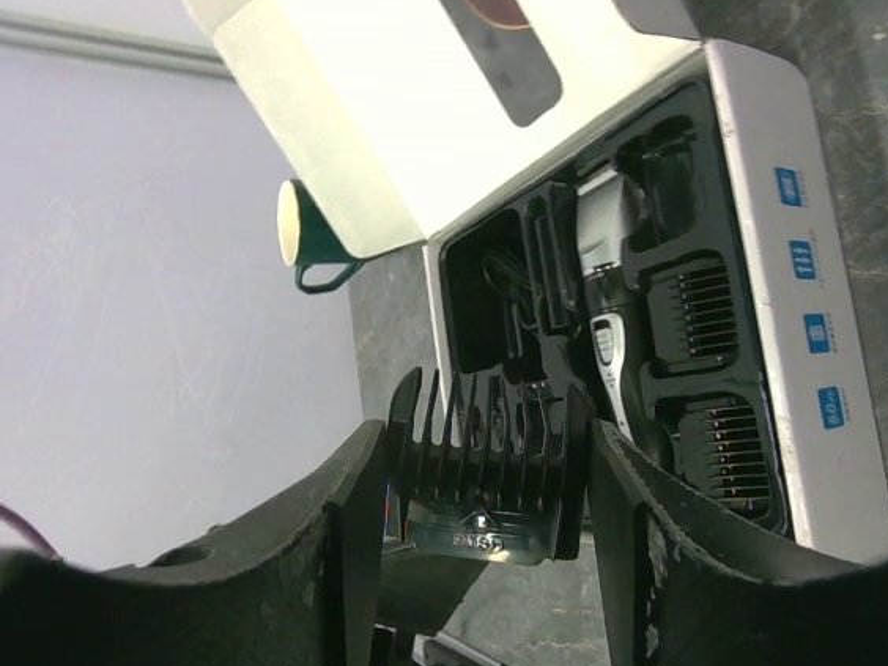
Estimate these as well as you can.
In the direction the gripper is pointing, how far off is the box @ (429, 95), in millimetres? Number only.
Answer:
272
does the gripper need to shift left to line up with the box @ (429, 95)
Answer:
yep
